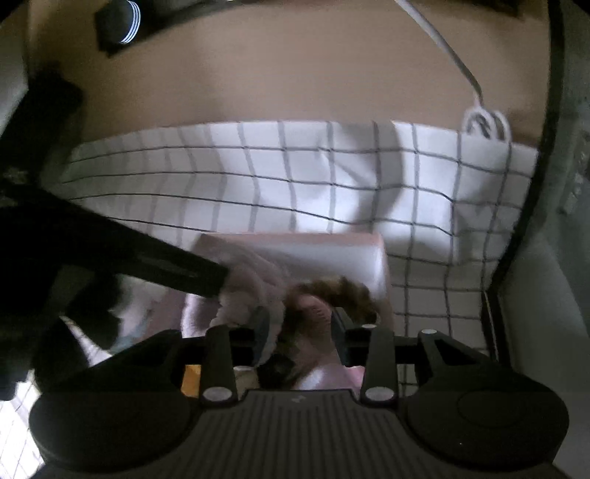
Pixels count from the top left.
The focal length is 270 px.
Guess how far point [302, 244] is from the lens. [cm] Tell me briefly.
Estimated at 28.4 centimeters.
distance from camera to point [363, 109] in cm? Tell me briefly.
Close to 24.7 centimeters.
Measure point [384, 96] to point [199, 82], straight line. [cm] Tell me briefly.
Looks like 21.4 centimeters.
How far from the camera would you say point [118, 201] is in cm? Tell me briefly.
38.4 centimeters.
What's the camera's distance to point [240, 33] in cm? Answer in a sentence.
I'd estimate 22.9 centimeters.
Which is closer to where the photo was taken from, point [199, 82] or point [128, 225]? Answer in a sentence.
Point [199, 82] is in front.
